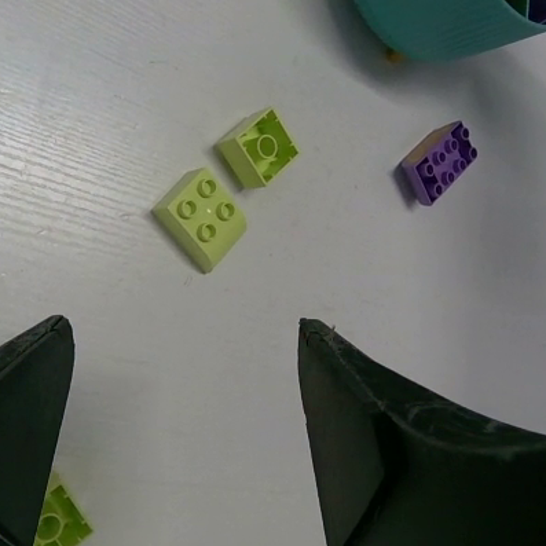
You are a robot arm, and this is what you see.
Do you know how wide the purple lego seen at x=443, y=154 is? A rough figure will do. Reply in plain English. -> Width-wise, the purple lego seen at x=443, y=154 comes in at 0.04 m.
